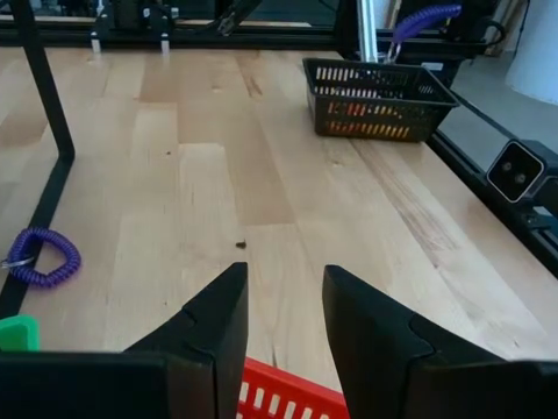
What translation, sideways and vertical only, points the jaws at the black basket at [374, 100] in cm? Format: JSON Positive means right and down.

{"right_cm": 12.1, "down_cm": -3.2}

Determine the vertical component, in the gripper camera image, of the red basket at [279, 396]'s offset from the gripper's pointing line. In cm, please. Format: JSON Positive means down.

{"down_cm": 7.0}

